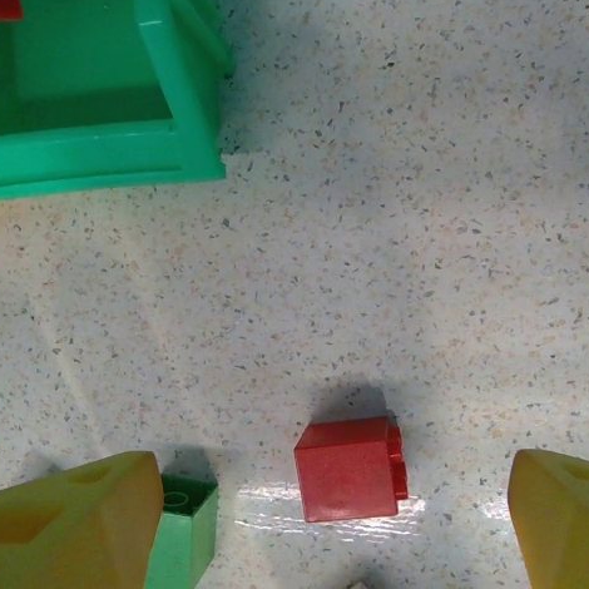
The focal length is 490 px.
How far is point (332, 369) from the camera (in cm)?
22.7
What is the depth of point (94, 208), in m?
0.240
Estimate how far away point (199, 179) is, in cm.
20.1
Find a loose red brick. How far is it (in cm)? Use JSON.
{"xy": [350, 466], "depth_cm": 19.7}
